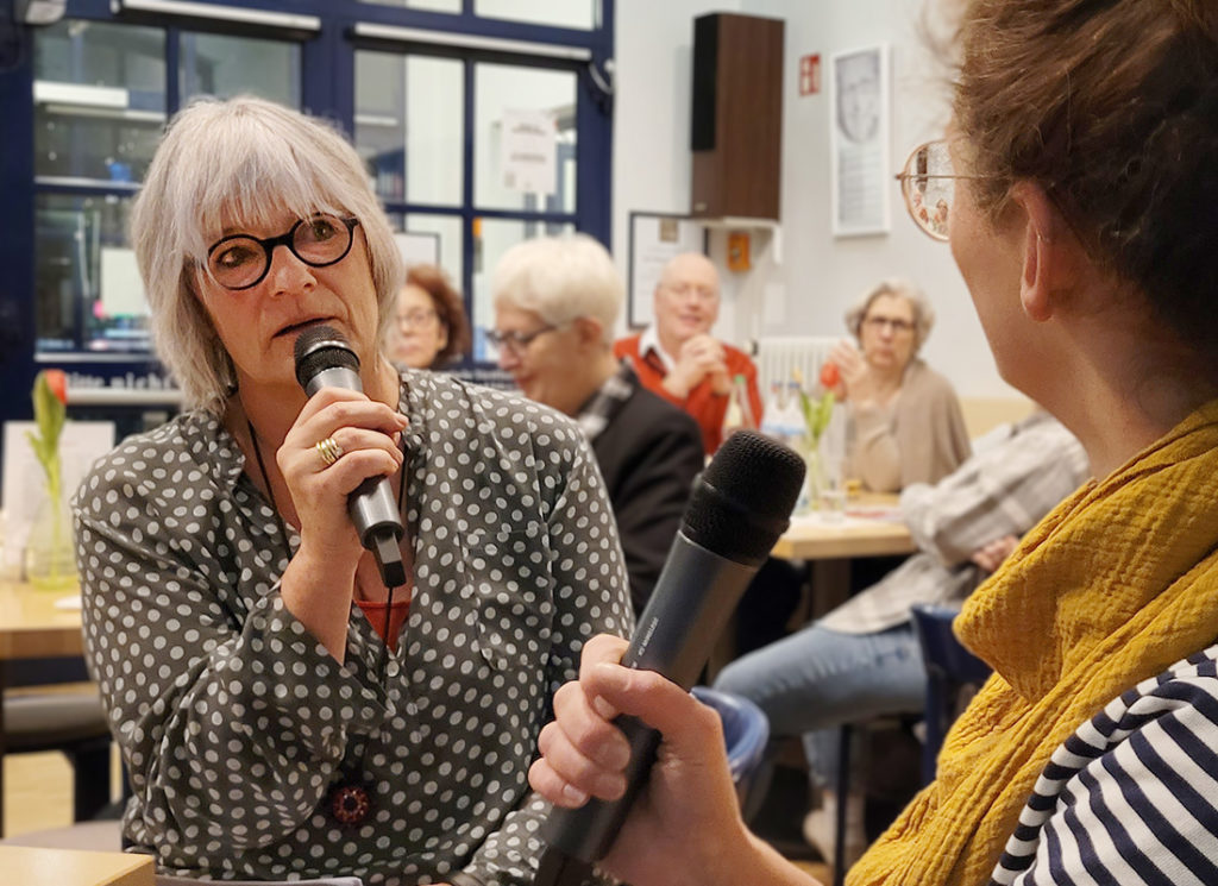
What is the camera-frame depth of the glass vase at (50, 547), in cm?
257.0
